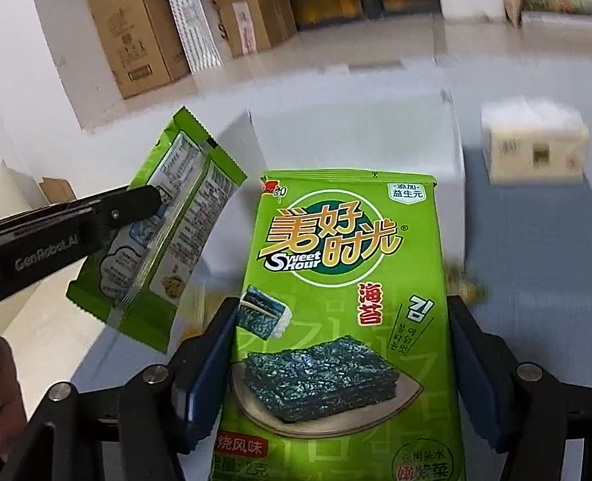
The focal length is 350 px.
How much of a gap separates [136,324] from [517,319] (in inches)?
11.54

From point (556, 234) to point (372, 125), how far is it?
268 millimetres

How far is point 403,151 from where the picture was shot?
44.8cm

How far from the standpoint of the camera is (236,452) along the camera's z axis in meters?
0.086

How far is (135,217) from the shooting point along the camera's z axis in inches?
7.39

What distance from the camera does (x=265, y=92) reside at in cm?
58.9

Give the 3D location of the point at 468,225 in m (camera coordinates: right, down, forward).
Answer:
(0.188, -0.014, 0.355)

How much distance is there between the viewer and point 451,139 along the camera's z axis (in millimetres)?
413

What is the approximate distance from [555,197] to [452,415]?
0.386 metres

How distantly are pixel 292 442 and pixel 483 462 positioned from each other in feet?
0.620

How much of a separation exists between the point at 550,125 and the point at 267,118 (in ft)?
1.241

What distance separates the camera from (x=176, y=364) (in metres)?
0.088

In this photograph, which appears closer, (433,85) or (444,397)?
(444,397)

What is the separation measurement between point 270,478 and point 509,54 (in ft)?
1.896

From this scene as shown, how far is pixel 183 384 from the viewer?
79 millimetres

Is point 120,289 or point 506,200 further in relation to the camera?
point 506,200

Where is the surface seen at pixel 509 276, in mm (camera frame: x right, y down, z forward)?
(200, 38, 291)

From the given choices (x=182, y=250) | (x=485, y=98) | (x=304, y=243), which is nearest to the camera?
(x=304, y=243)

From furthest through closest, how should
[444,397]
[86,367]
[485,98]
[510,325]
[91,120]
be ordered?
[91,120] > [485,98] > [86,367] > [510,325] > [444,397]

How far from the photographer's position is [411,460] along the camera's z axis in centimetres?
7.8

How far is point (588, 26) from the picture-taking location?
48.1cm

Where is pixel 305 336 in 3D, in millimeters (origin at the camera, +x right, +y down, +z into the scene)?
(2, 29, 106)

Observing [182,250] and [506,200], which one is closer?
[182,250]
